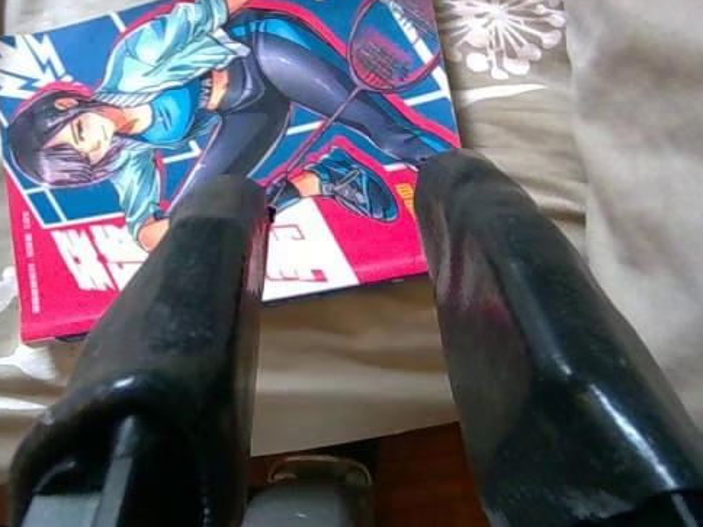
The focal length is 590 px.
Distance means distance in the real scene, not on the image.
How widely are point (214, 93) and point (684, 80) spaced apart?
17.9 centimetres

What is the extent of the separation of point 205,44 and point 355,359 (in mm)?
155

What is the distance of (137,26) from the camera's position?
0.26 meters

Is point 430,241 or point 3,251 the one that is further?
point 3,251

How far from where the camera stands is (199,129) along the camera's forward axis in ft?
0.82

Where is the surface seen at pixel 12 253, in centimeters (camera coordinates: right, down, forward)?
(-16.1, -0.5, 26.8)

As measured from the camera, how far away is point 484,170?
9.2 cm

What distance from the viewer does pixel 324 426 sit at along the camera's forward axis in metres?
0.27

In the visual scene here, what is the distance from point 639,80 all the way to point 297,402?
0.618ft

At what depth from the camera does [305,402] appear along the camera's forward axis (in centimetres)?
26.6

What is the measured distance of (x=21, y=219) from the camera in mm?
256

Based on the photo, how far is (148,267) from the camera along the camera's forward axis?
0.223ft

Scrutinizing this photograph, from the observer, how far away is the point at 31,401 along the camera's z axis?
0.27 m

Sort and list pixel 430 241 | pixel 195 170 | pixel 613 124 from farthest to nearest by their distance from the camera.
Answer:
pixel 195 170 > pixel 613 124 > pixel 430 241

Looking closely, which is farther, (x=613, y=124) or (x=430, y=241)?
(x=613, y=124)

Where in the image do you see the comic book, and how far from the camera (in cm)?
(217, 112), 24.8 cm

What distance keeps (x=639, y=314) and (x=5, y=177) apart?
11.03 inches

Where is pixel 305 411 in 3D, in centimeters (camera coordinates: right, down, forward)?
(-2.2, 6.8, 26.8)
